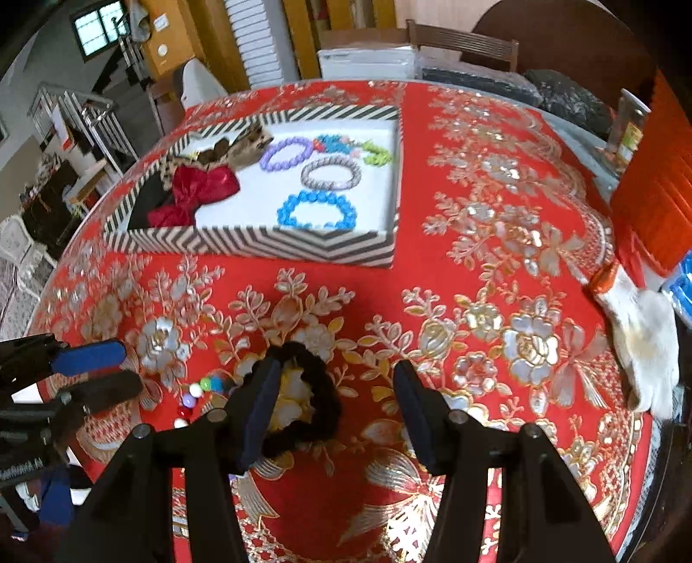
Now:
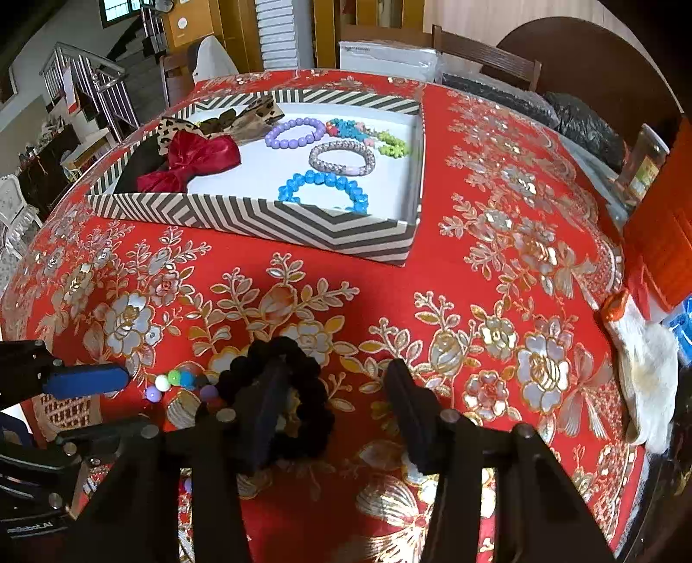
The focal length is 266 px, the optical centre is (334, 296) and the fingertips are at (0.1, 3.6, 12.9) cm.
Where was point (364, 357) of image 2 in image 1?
[363, 350]
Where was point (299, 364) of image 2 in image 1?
[307, 362]
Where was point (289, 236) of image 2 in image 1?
[290, 253]
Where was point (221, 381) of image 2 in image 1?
[244, 382]
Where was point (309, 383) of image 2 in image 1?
[317, 377]
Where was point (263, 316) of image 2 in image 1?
[275, 325]
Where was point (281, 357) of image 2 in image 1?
[293, 358]
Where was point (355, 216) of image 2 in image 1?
[342, 232]
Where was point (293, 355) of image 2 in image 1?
[302, 355]
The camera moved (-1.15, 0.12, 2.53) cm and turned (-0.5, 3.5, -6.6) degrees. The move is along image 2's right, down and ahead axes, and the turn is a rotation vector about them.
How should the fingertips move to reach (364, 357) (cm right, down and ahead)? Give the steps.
Same point in image 1: (363, 350)
Lens distortion: small
Without the rotation = (363, 350) rotated by (0.5, -3.5, 6.6) degrees = (340, 349)
Shift in x = 340 - 364 = -24 px
Pixels from centre = 340 - 334 = 6 px
Depth = (focal length * move right - pixels from centre * move ahead) / shift = (266 * (-1.15) - 6 * 2.53) / (-24) = (-305.9 - 15.18) / (-24) = -321.08 / (-24) = 13.4 cm
Right of the camera = (x - centre x) * depth / focal length = (364 - 334) * 13.4 / 266 = 1.5 cm
Down from the camera = (y - centre y) * depth / focal length = (357 - 296) * 13.4 / 266 = 3.1 cm
From the fingertips = (right, down, depth) - fingertips = (1.5, 3.1, 13.4) - (0.1, 3.6, 12.9) = (1.4, -0.5, 0.5) cm
Between the fingers? maybe
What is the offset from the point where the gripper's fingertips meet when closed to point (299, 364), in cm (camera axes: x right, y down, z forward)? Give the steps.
Same point in image 1: (307, 362)
Lens distortion: small
Without the rotation = (307, 362) rotated by (0.5, -3.5, 6.6) degrees = (283, 356)
Shift in x = 283 - 299 = -16 px
Pixels from centre = 283 - 334 = -51 px
Depth = (focal length * move right - pixels from centre * move ahead) / shift = (266 * (-1.15) - (-51) * 2.53) / (-16) = (-305.9 - (-129.03)) / (-16) = -176.87 / (-16) = 11.1 cm
Right of the camera = (x - centre x) * depth / focal length = (299 - 334) * 11.1 / 266 = -1.5 cm
Down from the camera = (y - centre y) * depth / focal length = (364 - 296) * 11.1 / 266 = 2.8 cm
From the fingertips = (right, down, depth) - fingertips = (-1.5, 2.8, 11.1) - (0.1, 3.6, 12.9) = (-1.6, -0.8, -1.8) cm
Between the fingers? maybe
